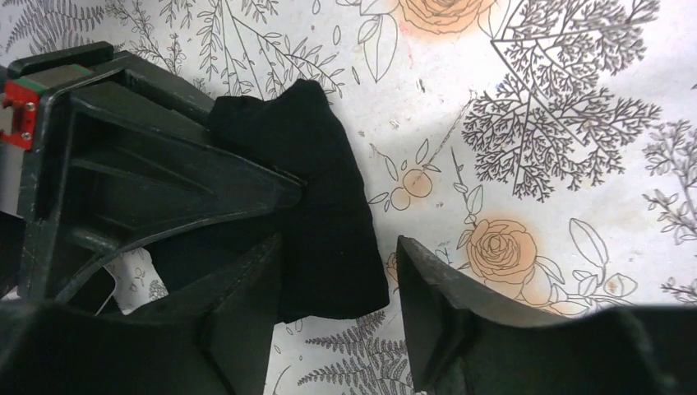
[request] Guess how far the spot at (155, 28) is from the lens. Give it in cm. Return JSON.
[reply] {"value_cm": 18.4}
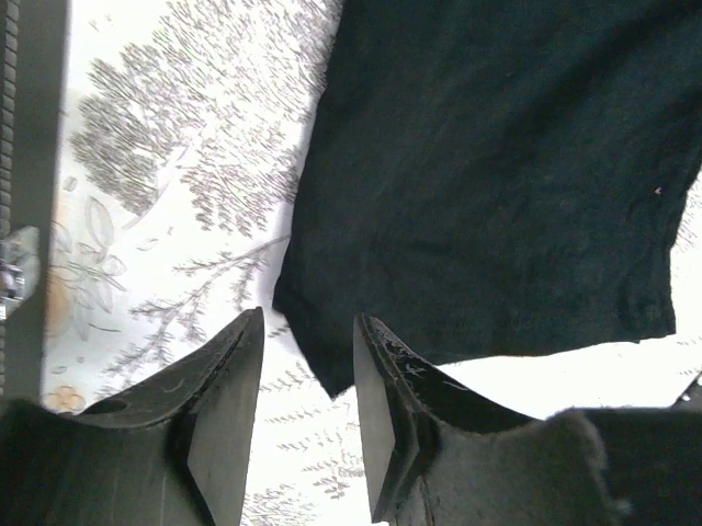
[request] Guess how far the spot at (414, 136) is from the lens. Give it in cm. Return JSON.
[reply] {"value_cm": 19.9}
